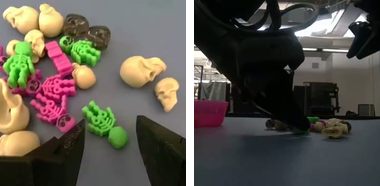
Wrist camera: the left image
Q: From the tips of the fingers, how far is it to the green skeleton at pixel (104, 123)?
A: ~0.4 cm.
